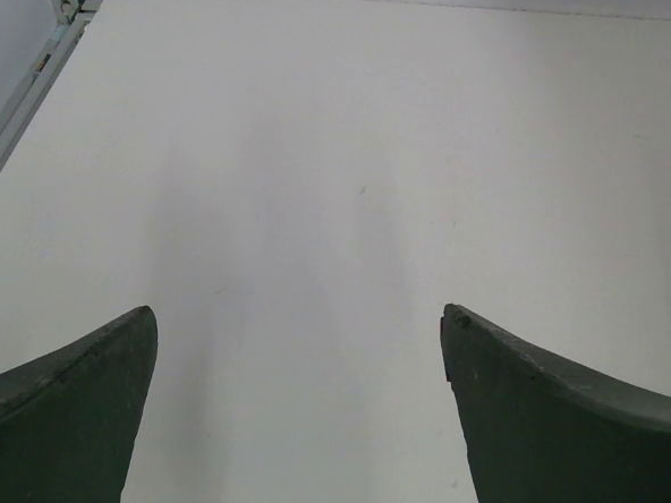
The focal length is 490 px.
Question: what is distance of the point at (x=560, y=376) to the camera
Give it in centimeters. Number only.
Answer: 9.3

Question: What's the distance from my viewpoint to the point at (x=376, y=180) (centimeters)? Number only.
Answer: 32.6

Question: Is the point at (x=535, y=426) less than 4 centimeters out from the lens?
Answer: no

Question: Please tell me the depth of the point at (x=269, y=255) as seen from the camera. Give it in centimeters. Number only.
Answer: 28.3

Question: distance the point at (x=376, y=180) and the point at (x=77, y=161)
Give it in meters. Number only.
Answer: 0.201

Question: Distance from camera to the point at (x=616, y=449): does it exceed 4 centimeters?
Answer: yes

